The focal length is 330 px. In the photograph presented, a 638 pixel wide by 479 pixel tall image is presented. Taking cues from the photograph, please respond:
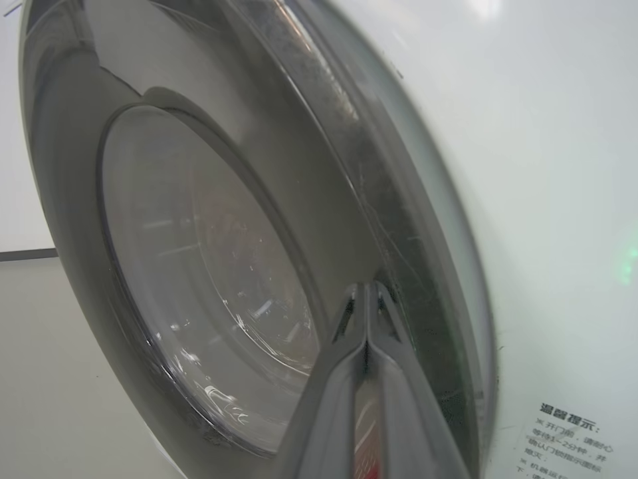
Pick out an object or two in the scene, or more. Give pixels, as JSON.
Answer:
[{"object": "washing machine", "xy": [596, 199]}]

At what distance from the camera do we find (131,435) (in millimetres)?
702

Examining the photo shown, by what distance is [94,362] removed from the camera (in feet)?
2.996

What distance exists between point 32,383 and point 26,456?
240 mm

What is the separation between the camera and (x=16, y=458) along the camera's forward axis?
666mm

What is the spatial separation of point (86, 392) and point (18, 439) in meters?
0.145

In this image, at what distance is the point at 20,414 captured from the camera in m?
0.769

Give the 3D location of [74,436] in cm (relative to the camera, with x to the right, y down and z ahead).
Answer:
(-50.5, 40.8, 70.8)

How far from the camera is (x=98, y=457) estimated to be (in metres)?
0.661

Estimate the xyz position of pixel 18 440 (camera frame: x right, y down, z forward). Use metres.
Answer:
(-0.620, 0.415, 0.704)

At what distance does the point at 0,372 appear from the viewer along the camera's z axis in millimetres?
894

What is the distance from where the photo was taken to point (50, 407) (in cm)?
78.5

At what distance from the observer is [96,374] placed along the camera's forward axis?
0.876 metres
